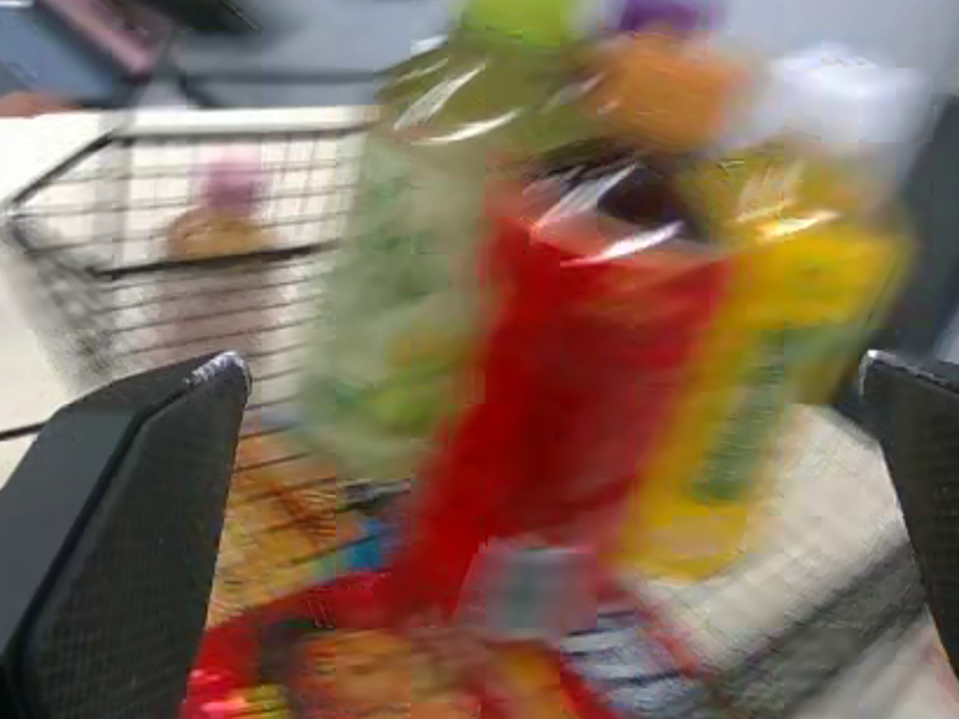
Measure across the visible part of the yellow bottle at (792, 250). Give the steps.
Physical size ≈ 14.2 cm
Opposite edges: (736, 555), (829, 50)
Size in pixels = √((829 − 736)² + (555 − 50)²) = 513 px
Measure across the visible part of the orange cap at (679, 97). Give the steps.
Physical size ≈ 2.8 cm
Opposite edges: (600, 71), (726, 113)
Size in pixels = √((726 − 600)² + (113 − 71)²) = 133 px
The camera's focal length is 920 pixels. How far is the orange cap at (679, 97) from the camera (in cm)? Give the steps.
Distance from the camera = focal length × physical size ÷ size in pixels = 920 × 2.8 ÷ 133 = 19.4 cm
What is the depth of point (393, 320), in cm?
24.8
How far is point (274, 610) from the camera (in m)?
0.309
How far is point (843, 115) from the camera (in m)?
0.218
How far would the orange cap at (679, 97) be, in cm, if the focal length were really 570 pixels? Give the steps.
Distance from the camera = focal length × physical size ÷ size in pixels = 570 × 2.8 ÷ 133 = 12.0 cm
